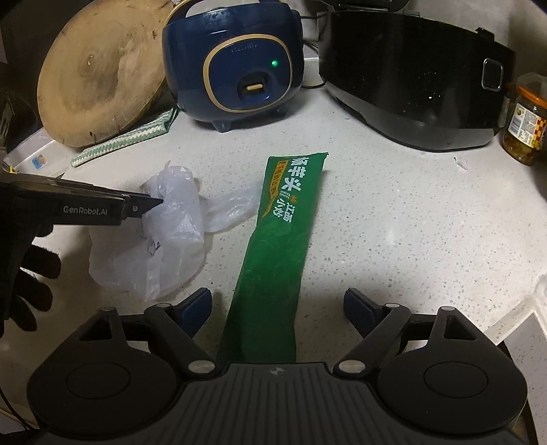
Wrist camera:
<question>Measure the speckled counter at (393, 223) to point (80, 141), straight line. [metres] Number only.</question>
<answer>0.583</answer>
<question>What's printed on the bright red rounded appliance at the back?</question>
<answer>The rounded appliance at the back is dark blue, not red.</answer>
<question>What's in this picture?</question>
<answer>A black gripper is over a pale countertop with a long green packet, a crumpled whitish plastic piece, a blue rounded appliance and a black appliance behind.</answer>
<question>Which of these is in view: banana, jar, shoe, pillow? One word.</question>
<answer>Jar</answer>
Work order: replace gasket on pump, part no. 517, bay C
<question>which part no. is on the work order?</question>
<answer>The part number is 517.</answer>
